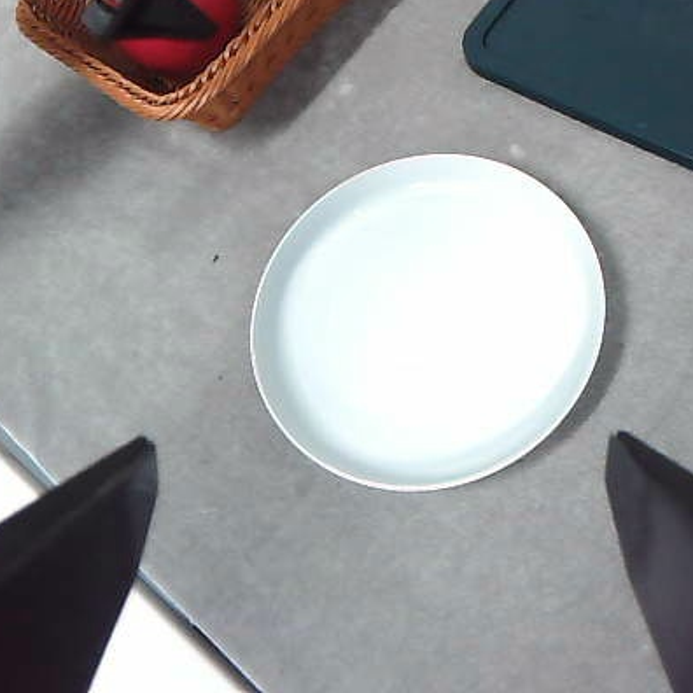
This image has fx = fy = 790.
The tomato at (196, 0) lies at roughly forty-eight centimetres from the camera.
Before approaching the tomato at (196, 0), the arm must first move eleven centimetres to the left and five centimetres up.
